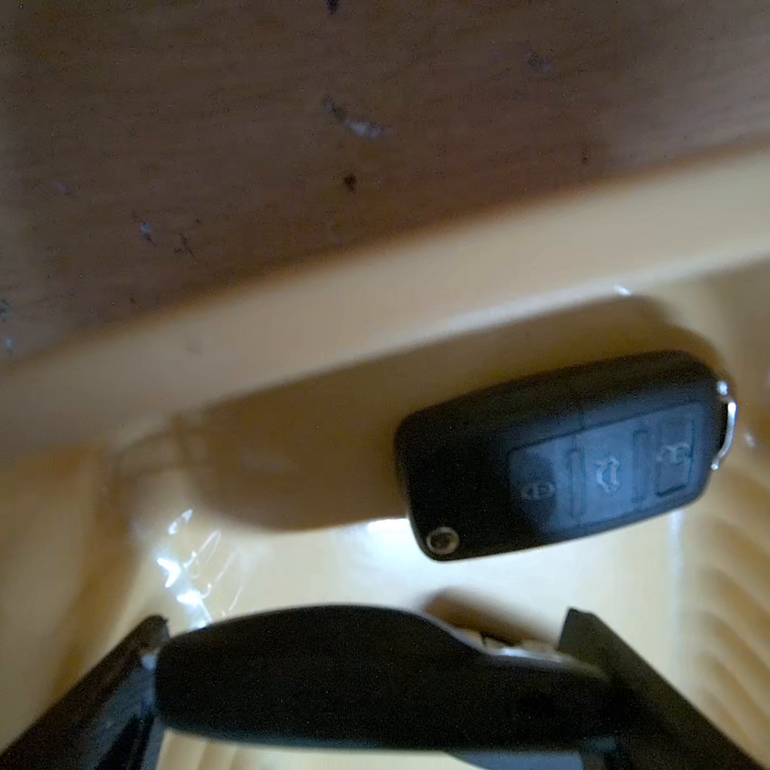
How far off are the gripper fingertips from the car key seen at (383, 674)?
Around 28 mm, I'd say.

